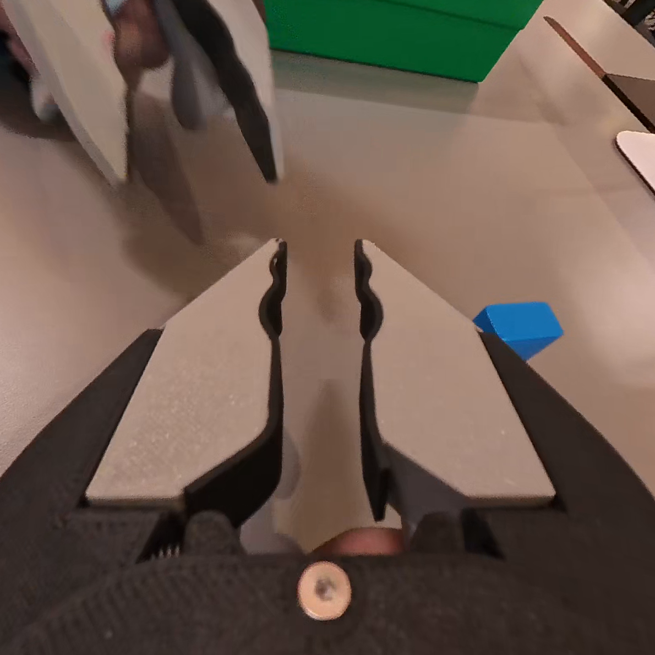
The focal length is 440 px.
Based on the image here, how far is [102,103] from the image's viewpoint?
0.389 feet

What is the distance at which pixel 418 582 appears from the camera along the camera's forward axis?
2.11 inches

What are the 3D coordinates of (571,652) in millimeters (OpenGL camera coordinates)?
(25, -33, -49)

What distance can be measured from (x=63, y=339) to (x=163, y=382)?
0.12 metres

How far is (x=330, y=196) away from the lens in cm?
25.7

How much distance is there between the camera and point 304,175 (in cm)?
25.9

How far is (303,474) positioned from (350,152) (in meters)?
0.20

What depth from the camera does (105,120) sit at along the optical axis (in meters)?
0.12

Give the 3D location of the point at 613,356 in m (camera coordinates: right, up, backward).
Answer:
(0.160, -0.014, -0.253)

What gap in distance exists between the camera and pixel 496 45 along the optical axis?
34.5 centimetres

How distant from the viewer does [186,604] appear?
5.2 cm

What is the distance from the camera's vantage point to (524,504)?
6.6cm

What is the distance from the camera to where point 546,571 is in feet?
0.19

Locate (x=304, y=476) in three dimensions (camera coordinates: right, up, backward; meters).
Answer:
(-0.009, -0.056, -0.176)

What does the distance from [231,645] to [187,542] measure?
15 millimetres
